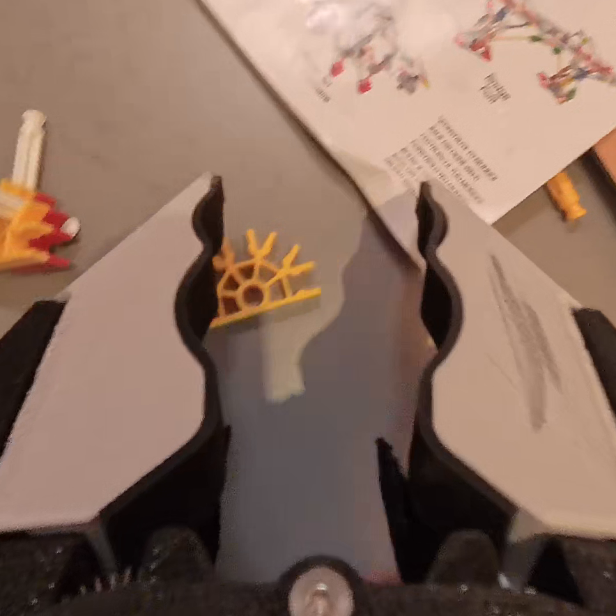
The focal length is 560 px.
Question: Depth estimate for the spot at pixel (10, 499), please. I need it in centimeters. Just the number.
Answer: 6.8

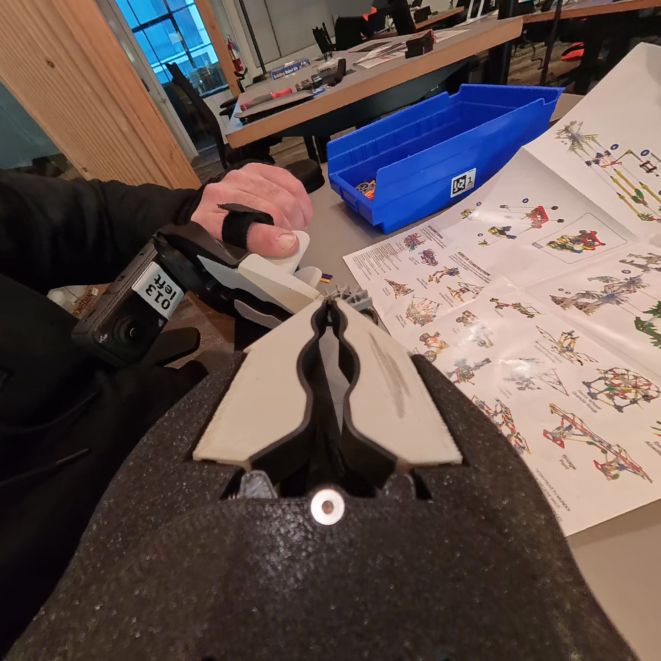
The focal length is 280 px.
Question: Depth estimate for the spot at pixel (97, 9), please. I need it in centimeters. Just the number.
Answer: 51.3

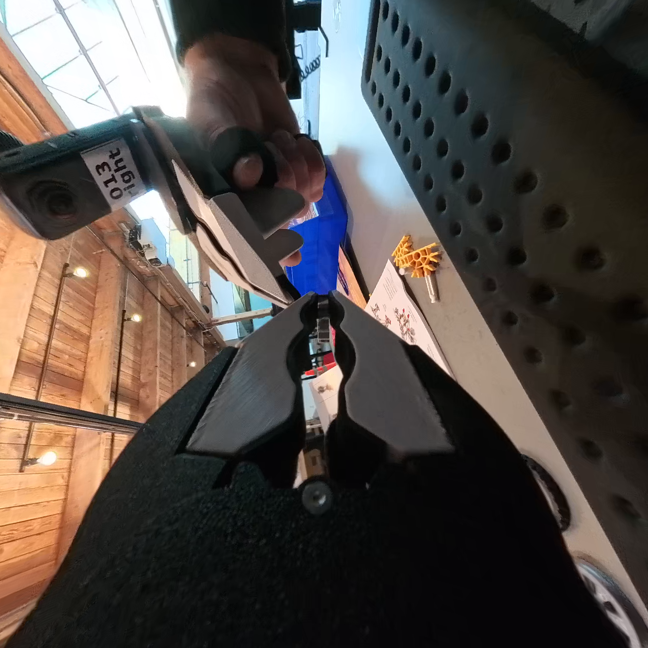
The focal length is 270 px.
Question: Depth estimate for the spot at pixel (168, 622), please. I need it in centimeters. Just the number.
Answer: 3.8

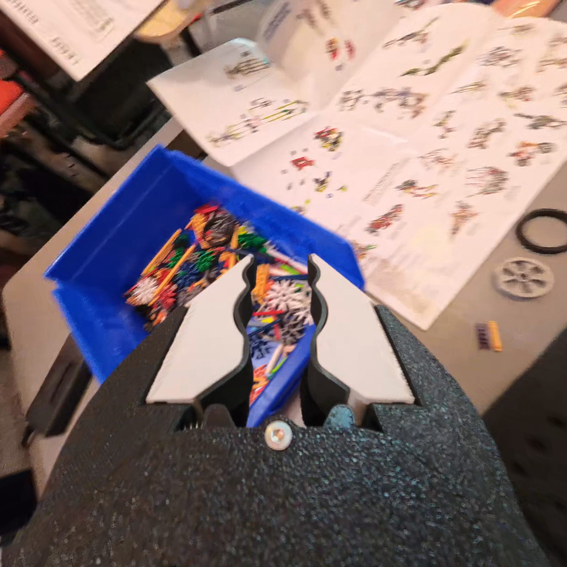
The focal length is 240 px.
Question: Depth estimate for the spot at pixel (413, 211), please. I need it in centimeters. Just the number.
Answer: 26.3

